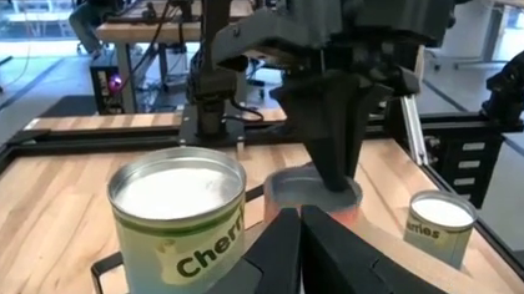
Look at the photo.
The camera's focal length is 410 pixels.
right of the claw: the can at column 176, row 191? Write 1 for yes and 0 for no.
0
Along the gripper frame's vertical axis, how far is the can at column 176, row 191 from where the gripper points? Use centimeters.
down: 3 cm
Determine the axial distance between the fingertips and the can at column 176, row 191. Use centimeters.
8 cm
